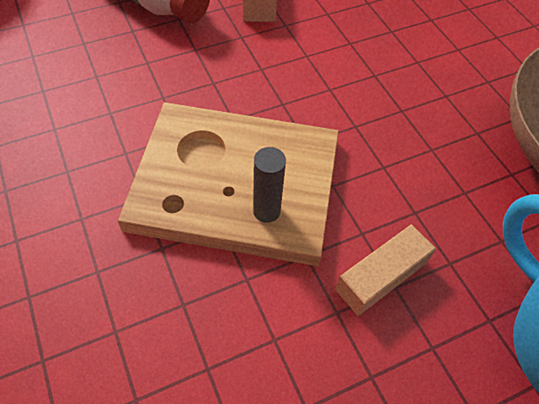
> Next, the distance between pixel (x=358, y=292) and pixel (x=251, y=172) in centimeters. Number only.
10
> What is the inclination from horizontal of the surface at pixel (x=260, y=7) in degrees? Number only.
90
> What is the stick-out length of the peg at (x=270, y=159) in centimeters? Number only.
5
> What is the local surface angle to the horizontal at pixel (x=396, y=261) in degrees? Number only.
0
